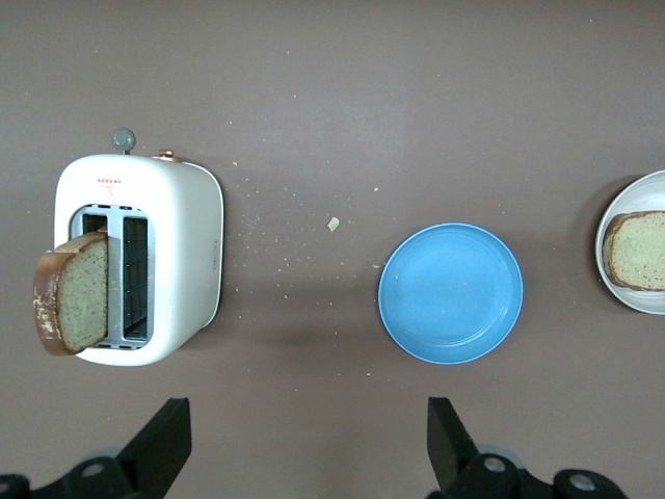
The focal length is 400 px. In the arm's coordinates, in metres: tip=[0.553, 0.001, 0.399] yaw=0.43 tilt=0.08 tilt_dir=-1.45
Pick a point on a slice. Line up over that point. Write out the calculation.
Slice: pixel (70, 301)
Going straight down, the gripper lands at: (335, 251)
Offset right in the picture ≈ -0.232 m
Offset up in the picture ≈ -0.008 m
Picture right, in the arm's axes = (cos(yaw), sin(yaw)) = (cos(0.43), sin(0.43)) = (0.909, 0.417)
Picture up, in the arm's axes = (-sin(yaw), cos(yaw)) = (-0.417, 0.909)
Move = offset right * picture right + offset up * picture up = -0.232 * (0.909, 0.417) + (-0.008) * (-0.417, 0.909) = (-0.208, -0.104) m
New position = tip + move = (0.553, 0.001) + (-0.208, -0.104) = (0.345, -0.103) m
Distance to move = sqrt((-0.208)^2 + (-0.104)^2) = 0.233 m
Already lined up (within 0.02 m)? 0.233 >= 0.02, so no
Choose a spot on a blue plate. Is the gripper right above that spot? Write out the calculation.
Blue plate: pixel (451, 290)
Going straight down, the gripper lands at: (335, 251)
Offset right in the picture ≈ 0.163 m
Offset up in the picture ≈ -0.058 m
Picture right, in the arm's axes = (cos(yaw), sin(yaw)) = (cos(0.43), sin(0.43)) = (0.909, 0.417)
Picture up, in the arm's axes = (-sin(yaw), cos(yaw)) = (-0.417, 0.909)
Move = offset right * picture right + offset up * picture up = 0.163 * (0.909, 0.417) + (-0.058) * (-0.417, 0.909) = (0.172, 0.015) m
New position = tip + move = (0.553, 0.001) + (0.172, 0.015) = (0.725, 0.016) m
Distance to move = sqrt(0.172^2 + 0.015^2) = 0.173 m
Lined up (within 0.02 m)? 0.173 >= 0.02, so no
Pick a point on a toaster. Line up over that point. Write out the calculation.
Toaster: pixel (158, 205)
Going straight down, the gripper lands at: (335, 251)
Offset right in the picture ≈ -0.171 m
Offset up in the picture ≈ 0.074 m
Picture right, in the arm's axes = (cos(yaw), sin(yaw)) = (cos(0.43), sin(0.43)) = (0.909, 0.417)
Picture up, in the arm's axes = (-sin(yaw), cos(yaw)) = (-0.417, 0.909)
Move = offset right * picture right + offset up * picture up = -0.171 * (0.909, 0.417) + 0.074 * (-0.417, 0.909) = (-0.186, -0.004) m
New position = tip + move = (0.553, 0.001) + (-0.186, -0.004) = (0.367, -0.003) m
Distance to move = sqrt((-0.186)^2 + (-0.004)^2) = 0.186 m
Already lined up (within 0.02 m)? 0.186 >= 0.02, so no
